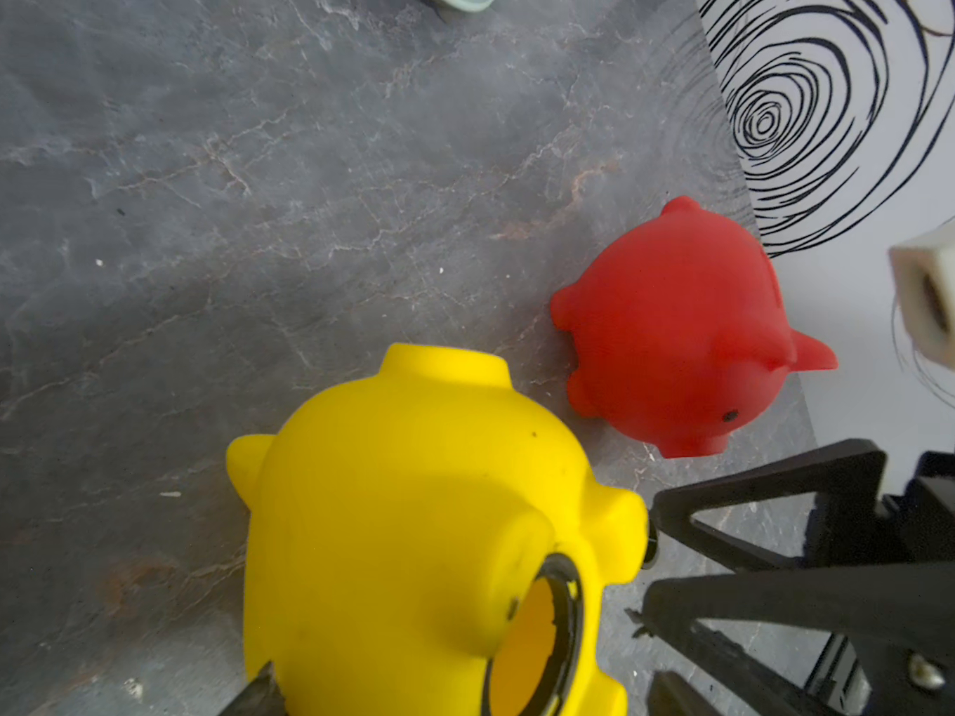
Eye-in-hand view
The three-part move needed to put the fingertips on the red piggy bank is 98 mm to the right, 25 mm up and 148 mm forward.
